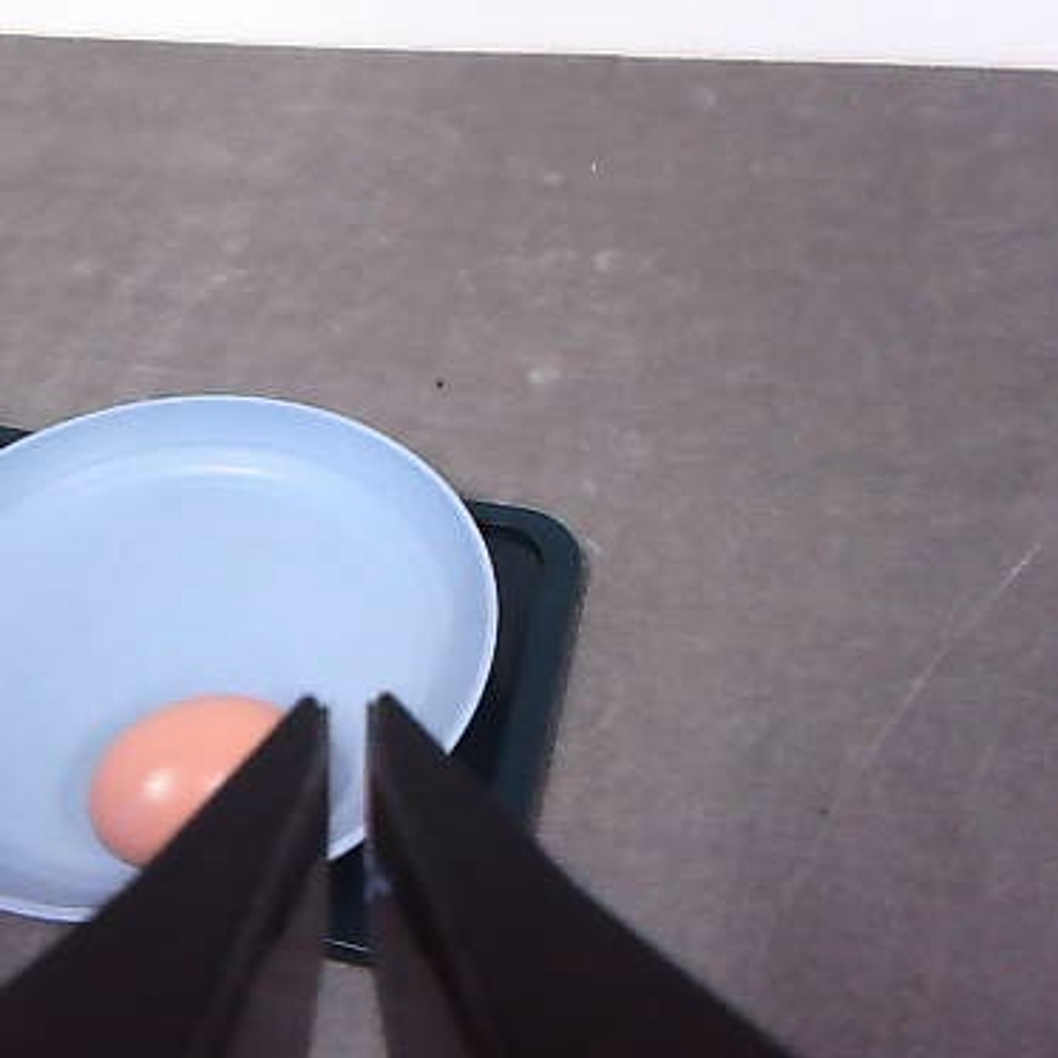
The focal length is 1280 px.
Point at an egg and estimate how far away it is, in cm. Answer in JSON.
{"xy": [177, 755], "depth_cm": 33.0}
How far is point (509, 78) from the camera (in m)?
0.708
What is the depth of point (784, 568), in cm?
42.6
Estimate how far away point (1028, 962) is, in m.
0.323
